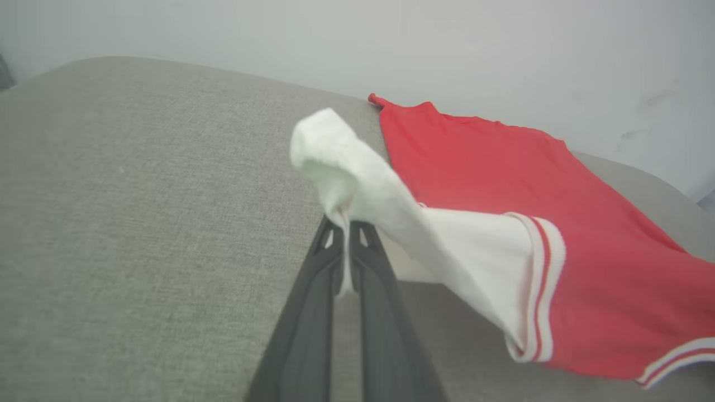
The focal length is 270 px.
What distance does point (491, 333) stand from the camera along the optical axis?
17.6cm

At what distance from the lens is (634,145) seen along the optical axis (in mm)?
682

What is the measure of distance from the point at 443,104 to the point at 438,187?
0.397m

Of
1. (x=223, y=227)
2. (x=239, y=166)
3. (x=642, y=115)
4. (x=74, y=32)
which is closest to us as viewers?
(x=223, y=227)

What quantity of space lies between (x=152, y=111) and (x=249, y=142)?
0.344 feet

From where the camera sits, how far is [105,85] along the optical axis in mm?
290

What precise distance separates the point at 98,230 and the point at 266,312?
4.67 inches

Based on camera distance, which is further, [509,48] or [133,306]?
[509,48]

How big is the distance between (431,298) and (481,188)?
0.152m

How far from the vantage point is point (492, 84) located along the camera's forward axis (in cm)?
57.5

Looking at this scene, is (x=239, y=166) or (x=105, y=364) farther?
(x=239, y=166)

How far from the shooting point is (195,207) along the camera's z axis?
0.624ft

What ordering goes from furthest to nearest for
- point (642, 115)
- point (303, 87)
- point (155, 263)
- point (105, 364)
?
point (642, 115), point (303, 87), point (155, 263), point (105, 364)

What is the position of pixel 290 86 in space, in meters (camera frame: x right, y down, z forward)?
(-0.091, -0.151, 0.387)

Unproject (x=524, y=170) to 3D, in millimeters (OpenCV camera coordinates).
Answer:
(213, -28, 339)

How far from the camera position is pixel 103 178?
0.193 meters

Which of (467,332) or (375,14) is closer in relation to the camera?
(467,332)

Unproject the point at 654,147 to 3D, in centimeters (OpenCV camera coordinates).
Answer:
(80.1, -12.0, 68.5)

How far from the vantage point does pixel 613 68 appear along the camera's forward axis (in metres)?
0.554

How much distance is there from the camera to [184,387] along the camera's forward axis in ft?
0.409

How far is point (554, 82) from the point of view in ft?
1.882

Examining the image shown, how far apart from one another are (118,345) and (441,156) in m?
0.317

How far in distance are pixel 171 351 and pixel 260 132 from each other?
0.198 m
